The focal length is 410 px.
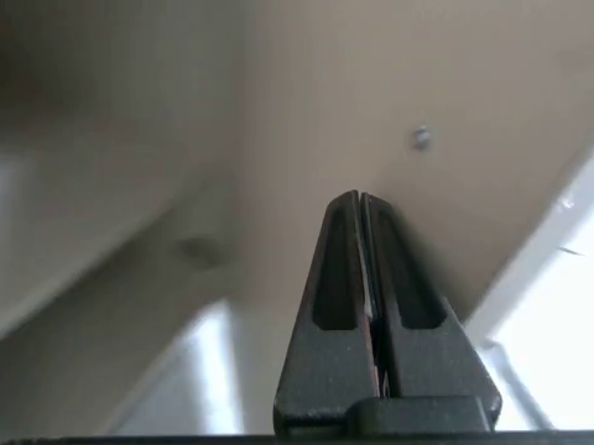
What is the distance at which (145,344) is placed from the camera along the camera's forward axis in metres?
0.622

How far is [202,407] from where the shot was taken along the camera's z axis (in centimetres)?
69.0

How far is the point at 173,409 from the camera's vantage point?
0.677m

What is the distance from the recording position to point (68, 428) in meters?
0.524

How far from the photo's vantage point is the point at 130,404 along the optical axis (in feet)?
1.870

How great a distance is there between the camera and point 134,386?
577 mm

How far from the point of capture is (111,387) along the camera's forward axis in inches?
22.37
